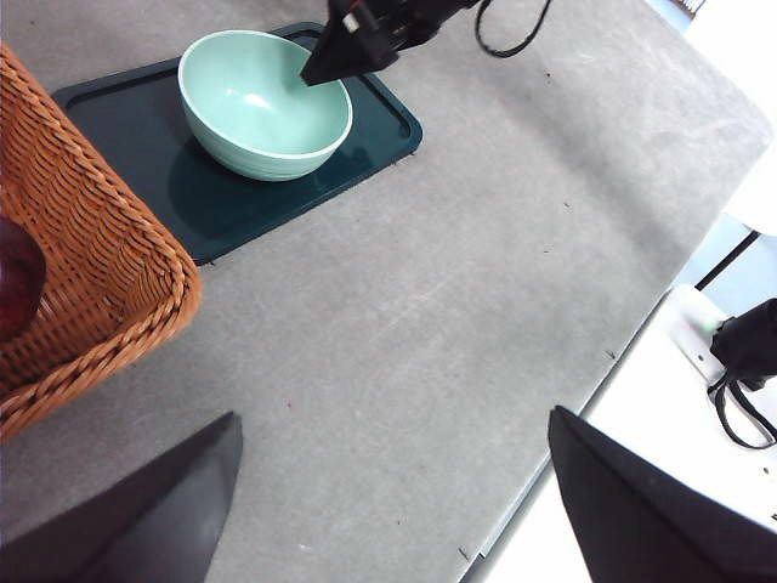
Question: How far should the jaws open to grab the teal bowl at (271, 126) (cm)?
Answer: 12.0 centimeters, roughly.

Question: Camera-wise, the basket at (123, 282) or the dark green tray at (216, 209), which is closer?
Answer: The basket.

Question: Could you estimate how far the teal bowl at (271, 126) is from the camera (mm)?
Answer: 447 millimeters or so.

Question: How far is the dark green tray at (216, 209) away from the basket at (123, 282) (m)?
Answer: Just about 0.097 meters.

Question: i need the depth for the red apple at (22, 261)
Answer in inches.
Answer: The depth is 10.4 inches.

